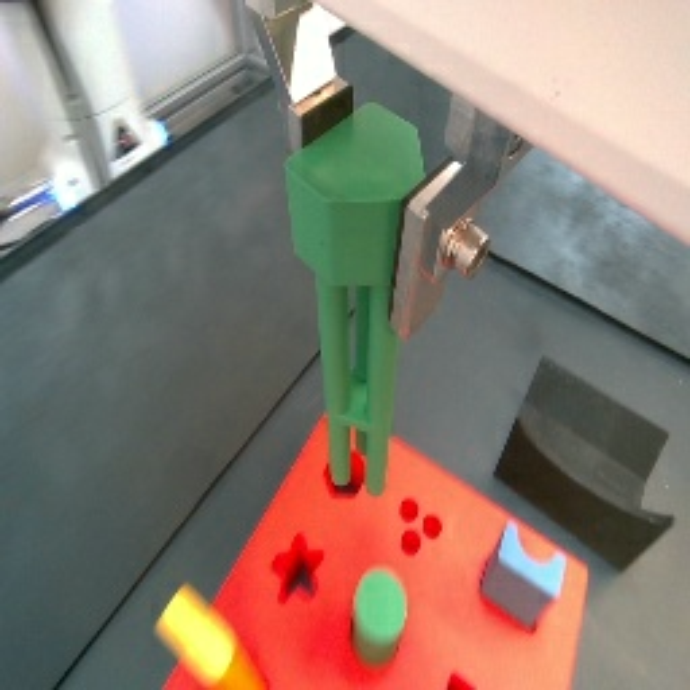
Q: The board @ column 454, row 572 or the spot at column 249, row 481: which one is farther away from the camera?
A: The spot at column 249, row 481.
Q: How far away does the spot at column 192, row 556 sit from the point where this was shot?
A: About 37.4 cm.
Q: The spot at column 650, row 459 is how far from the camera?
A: About 39.2 cm.
